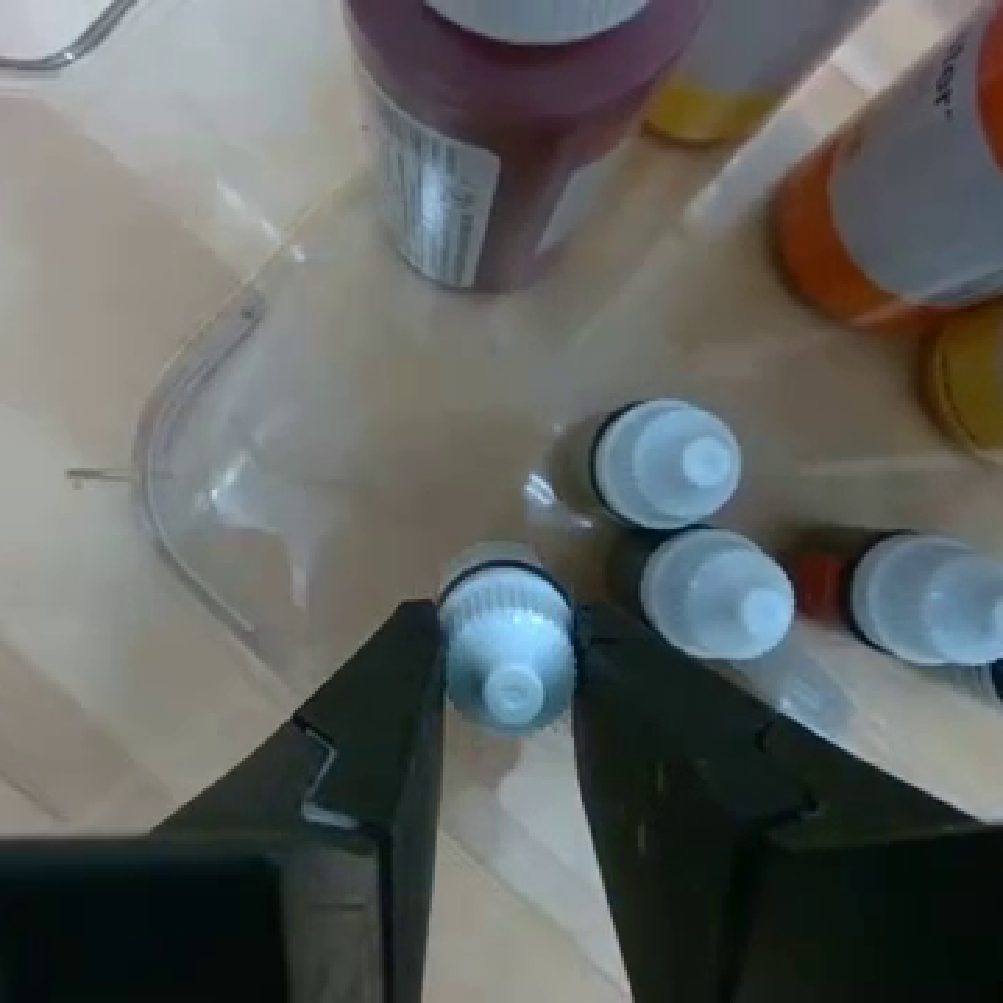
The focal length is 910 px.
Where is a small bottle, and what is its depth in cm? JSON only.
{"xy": [931, 600], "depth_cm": 12.0}
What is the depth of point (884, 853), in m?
0.048
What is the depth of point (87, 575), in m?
0.160
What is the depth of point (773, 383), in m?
0.162
